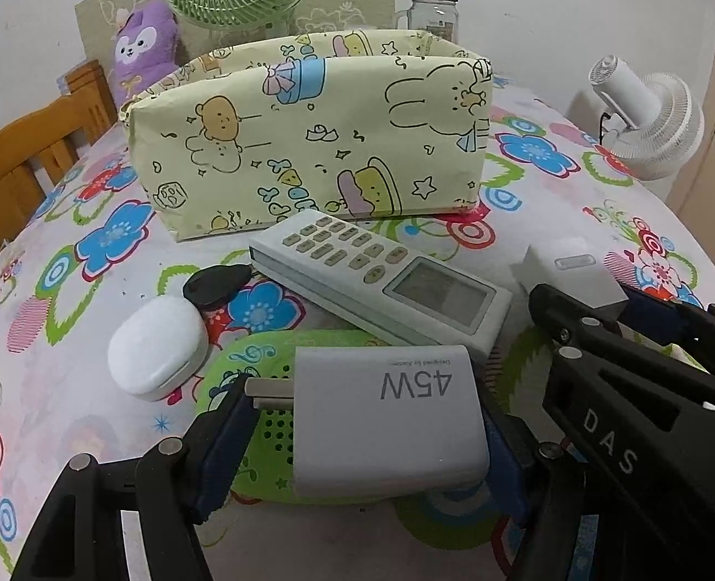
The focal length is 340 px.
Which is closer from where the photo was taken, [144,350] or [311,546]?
[311,546]

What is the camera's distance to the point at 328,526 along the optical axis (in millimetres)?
100

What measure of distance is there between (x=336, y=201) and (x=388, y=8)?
533 mm

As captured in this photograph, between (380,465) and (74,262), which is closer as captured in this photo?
(380,465)

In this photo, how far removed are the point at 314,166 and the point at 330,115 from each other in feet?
0.100

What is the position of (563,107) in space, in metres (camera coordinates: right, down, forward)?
(0.502, -0.448, 0.624)

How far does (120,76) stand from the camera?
1.212 ft

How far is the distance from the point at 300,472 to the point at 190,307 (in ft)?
0.337

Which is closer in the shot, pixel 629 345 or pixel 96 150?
pixel 629 345

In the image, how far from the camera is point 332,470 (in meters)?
0.078

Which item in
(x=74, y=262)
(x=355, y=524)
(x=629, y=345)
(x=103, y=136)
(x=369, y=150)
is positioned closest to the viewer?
(x=629, y=345)

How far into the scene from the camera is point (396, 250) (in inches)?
6.15

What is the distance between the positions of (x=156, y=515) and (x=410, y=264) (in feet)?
0.438

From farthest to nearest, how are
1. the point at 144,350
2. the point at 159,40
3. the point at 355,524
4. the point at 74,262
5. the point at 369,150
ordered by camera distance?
1. the point at 159,40
2. the point at 74,262
3. the point at 369,150
4. the point at 144,350
5. the point at 355,524

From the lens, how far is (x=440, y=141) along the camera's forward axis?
16.0 cm

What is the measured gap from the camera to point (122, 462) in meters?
0.065

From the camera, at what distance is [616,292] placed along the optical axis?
0.124 m

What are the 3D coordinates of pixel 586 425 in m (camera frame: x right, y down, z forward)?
(0.055, 0.033, 0.063)

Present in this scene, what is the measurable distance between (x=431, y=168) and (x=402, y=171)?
0.64 inches

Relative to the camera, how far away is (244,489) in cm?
10.3

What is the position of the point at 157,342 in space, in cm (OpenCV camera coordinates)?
(-9.1, 2.4, 13.4)

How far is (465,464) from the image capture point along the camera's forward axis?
0.081 m

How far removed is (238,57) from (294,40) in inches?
2.02
